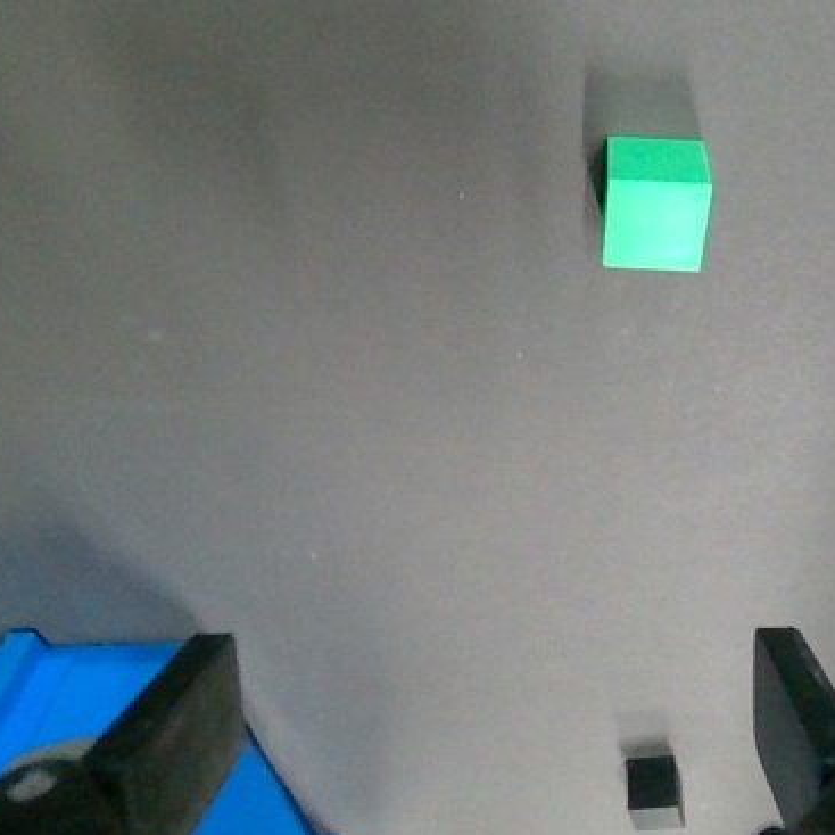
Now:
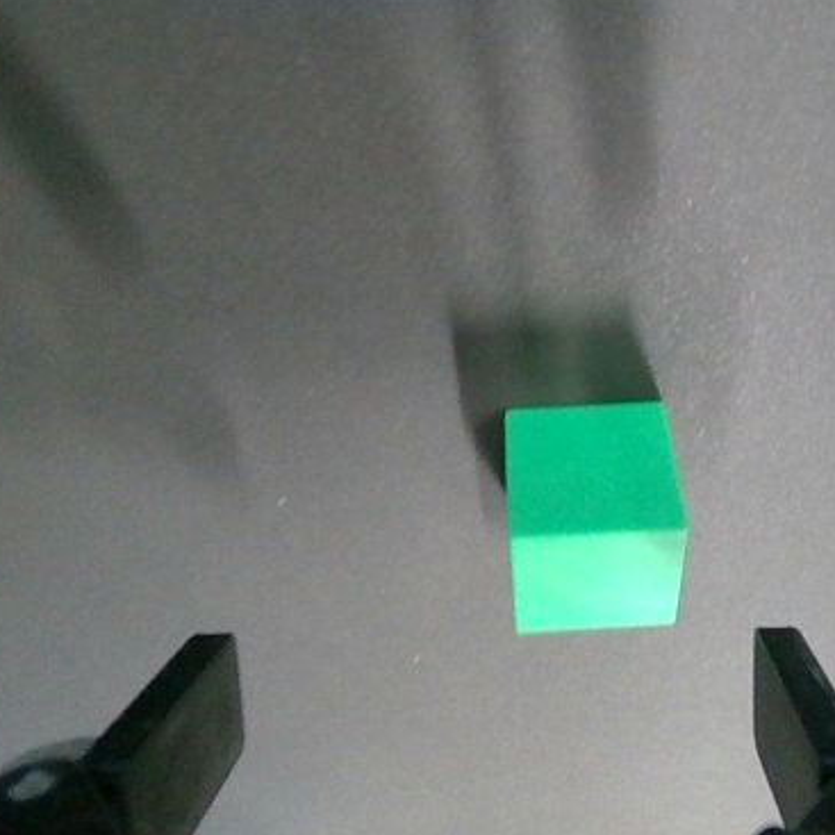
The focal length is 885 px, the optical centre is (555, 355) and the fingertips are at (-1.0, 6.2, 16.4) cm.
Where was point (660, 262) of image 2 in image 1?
[712, 40]
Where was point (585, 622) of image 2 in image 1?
[645, 264]
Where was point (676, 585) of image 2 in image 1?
[704, 234]
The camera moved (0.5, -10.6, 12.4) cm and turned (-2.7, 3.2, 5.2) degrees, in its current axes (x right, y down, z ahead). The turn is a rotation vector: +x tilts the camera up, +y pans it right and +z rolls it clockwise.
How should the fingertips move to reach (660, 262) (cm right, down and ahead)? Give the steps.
Match in image 1: (712, 40)
Lens distortion: small
Corrected for the turn = (712, 40) rotated by (2.7, -3.2, -5.2) degrees = (633, -16)
Parallax in y = -16 − 262 = -278 px
Pixels from centre = -16 − 355 = -371 px
Depth = (focal length × move down − pixels from centre × move ahead) / parallax = (885 × (-10.6) − (-371) × 12.4) / (-278) = (-9381 − (-4600.4)) / (-278) = -4780.6 / (-278) = 17.2 cm
Right of the camera = (x − centre x) × depth / focal length = (660 − 555) × 17.2 / 885 = 2.0 cm
Down from the camera = (y − centre y) × depth / focal length = (262 − 355) × 17.2 / 885 = -1.8 cm
From the fingertips = (right, down, depth) − fingertips = (2.0, -1.8, 17.2) − (-1.0, 6.2, 16.4) = (3.0, -8.0, 0.8) cm
Would closing now pinch that exact spot? no
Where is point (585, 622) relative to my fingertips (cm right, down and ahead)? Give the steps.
Match in image 1: (645, 264)
Lens distortion: small
Corrected for the turn = (645, 264) rotated by (2.7, -3.2, -5.2) degrees = (585, 217)
Parallax in y = 217 − 622 = -405 px
Pixels from centre = 217 − 355 = -138 px
Depth = (focal length × move down − pixels from centre × move ahead) / parallax = (885 × (-10.6) − (-138) × 12.4) / (-405) = (-9381 − (-1711.2)) / (-405) = -7669.8 / (-405) = 18.9 cm
Right of the camera = (x − centre x) × depth / focal length = (585 − 555) × 18.9 / 885 = 0.6 cm
Down from the camera = (y − centre y) × depth / focal length = (622 − 355) × 18.9 / 885 = 5.7 cm
From the fingertips = (right, down, depth) − fingertips = (0.6, 5.7, 18.9) − (-1.0, 6.2, 16.4) = (1.6, -0.5, 2.5) cm
Would closing now pinch that exact spot? no
